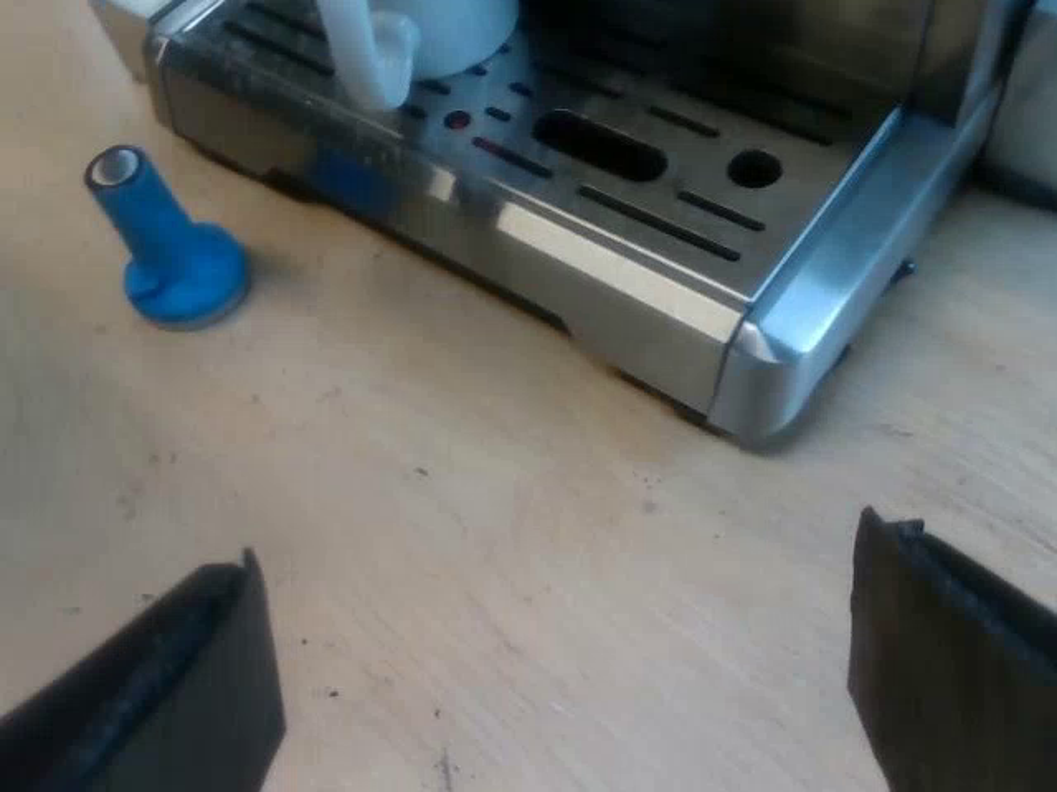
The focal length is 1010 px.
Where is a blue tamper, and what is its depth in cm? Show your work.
Position in the image: (185, 273)
Opposite edges: (86, 175), (226, 315)
Apparent span = √((226 - 86)² + (315 - 175)²) = 198 px
Physical span ≈ 7.5 cm
Depth = focal length · physical span / apparent span = 1010 · 7.5 / 198 = 38.3 cm
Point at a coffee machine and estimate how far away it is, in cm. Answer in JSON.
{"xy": [699, 182], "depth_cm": 36.2}
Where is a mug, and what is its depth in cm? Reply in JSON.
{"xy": [387, 42], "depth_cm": 36.5}
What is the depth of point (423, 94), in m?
0.400
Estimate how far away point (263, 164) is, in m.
0.442
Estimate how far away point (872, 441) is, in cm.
36.7
